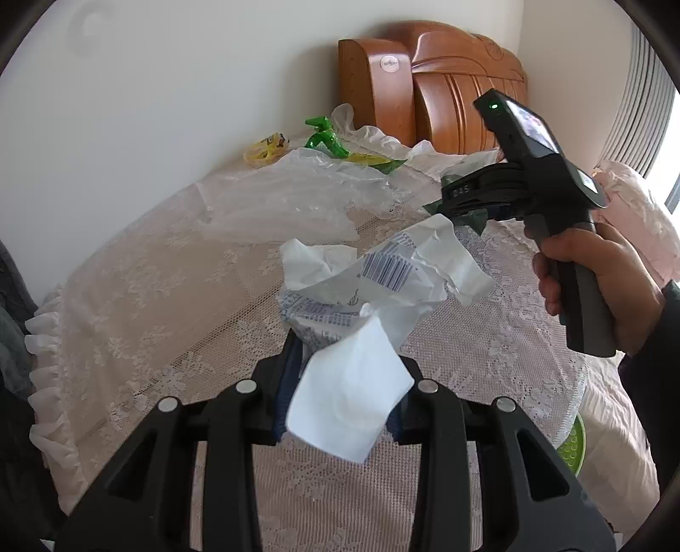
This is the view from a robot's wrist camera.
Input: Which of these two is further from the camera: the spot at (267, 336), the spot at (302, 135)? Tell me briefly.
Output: The spot at (302, 135), by depth.
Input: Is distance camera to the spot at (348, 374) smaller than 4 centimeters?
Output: no
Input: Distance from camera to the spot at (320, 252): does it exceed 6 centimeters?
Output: yes
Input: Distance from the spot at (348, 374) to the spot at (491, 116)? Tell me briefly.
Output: ~21.0 centimeters
